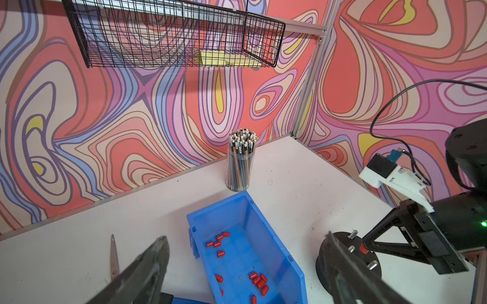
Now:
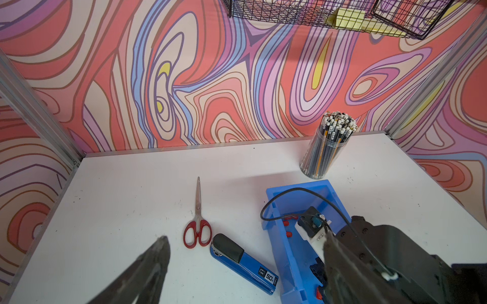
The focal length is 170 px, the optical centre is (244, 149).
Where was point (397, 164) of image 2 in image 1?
[301, 158]
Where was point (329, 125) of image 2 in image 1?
[234, 142]
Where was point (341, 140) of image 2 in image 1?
[248, 152]
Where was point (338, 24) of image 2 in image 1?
[205, 63]
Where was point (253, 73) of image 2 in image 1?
[154, 109]
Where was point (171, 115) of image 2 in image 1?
[60, 173]
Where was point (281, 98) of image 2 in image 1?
[193, 127]
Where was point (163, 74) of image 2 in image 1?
[35, 130]
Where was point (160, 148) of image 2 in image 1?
[53, 217]
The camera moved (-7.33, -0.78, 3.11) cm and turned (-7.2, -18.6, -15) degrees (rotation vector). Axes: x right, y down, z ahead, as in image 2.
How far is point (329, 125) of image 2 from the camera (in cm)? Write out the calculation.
Same point in image 1: (234, 142)
Lens distortion: small
With the camera's turn undone = (234, 142) rotated by (7.2, 18.6, 15) degrees = (295, 125)
Parallax in x = 295 - 329 = -34 px
Pixels from centre = 295 - 244 = 51 px
Depth = (focal length * move right - pixels from centre * move ahead) / parallax = (170 * (-7.33) - 51 * 3.11) / (-34) = (-1246.1 - 158.61) / (-34) = -1404.71 / (-34) = 41.3 cm
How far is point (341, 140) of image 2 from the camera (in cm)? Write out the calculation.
Same point in image 1: (248, 152)
Lens distortion: small
With the camera's turn undone = (248, 152) rotated by (7.2, 18.6, 15) degrees = (307, 139)
Parallax in x = 307 - 341 = -34 px
Pixels from centre = 307 - 244 = 63 px
Depth = (focal length * move right - pixels from centre * move ahead) / parallax = (170 * (-7.33) - 63 * 3.11) / (-34) = (-1246.1 - 195.93) / (-34) = -1442.03 / (-34) = 42.4 cm
